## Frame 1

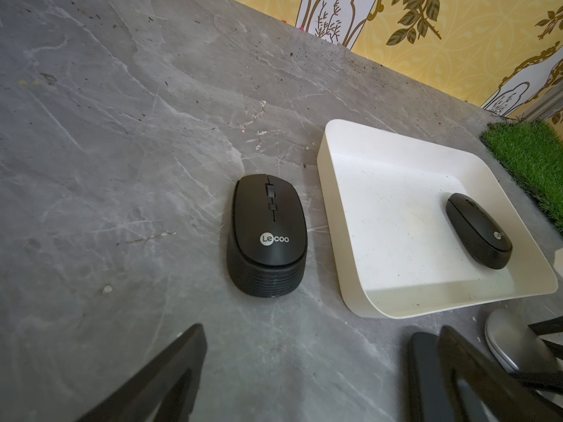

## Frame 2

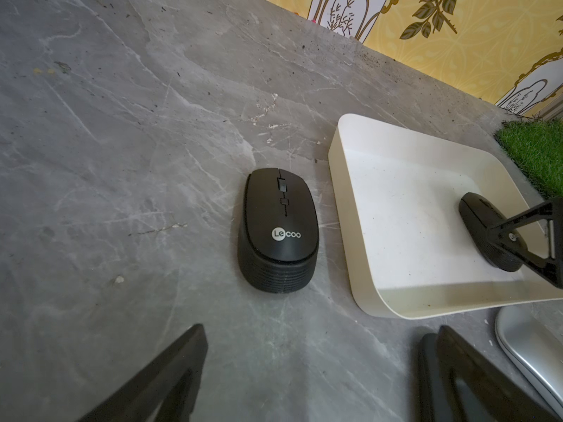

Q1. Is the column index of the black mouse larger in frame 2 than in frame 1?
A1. No.

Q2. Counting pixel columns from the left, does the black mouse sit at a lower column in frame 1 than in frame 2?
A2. No.

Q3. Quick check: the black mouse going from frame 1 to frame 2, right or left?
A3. Left.

